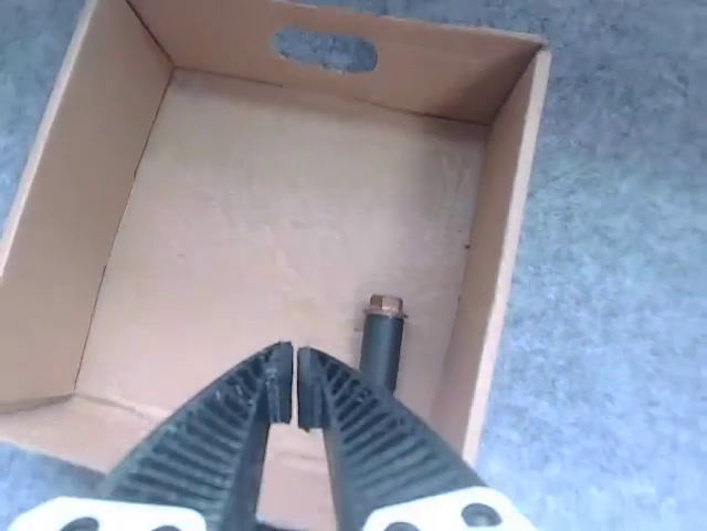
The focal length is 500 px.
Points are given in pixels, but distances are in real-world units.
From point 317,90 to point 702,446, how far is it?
0.817 ft

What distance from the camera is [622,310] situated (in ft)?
0.777

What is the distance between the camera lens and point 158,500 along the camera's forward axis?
78mm

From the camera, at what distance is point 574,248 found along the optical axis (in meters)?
0.243

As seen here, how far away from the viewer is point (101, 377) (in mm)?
250

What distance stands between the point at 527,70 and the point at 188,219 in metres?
0.174

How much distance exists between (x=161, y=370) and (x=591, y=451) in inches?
8.09

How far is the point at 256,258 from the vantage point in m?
0.253

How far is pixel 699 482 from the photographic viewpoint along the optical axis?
22.2 centimetres

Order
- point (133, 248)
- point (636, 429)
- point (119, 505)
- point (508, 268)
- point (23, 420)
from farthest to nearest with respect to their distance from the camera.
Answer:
point (133, 248) → point (636, 429) → point (23, 420) → point (508, 268) → point (119, 505)

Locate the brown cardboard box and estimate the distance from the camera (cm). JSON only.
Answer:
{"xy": [504, 221], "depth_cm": 18.4}

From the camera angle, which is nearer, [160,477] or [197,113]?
[160,477]

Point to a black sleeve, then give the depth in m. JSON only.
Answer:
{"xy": [381, 339], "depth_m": 0.223}

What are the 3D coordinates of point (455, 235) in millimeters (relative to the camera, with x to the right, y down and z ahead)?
(55, -11, 249)

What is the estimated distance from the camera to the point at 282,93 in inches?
10.55

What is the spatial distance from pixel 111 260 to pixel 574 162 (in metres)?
0.239

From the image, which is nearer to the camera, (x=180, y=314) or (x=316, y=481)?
(x=316, y=481)

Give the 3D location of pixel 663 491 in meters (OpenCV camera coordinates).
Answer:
(0.142, 0.104, 0.223)

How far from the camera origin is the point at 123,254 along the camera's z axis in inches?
10.19
